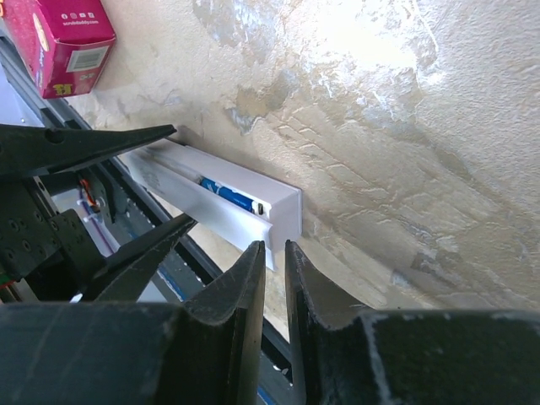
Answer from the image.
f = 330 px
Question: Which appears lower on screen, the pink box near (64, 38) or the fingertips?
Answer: the fingertips

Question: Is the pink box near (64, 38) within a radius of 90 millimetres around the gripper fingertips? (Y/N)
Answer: N

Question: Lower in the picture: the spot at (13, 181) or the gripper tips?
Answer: the gripper tips

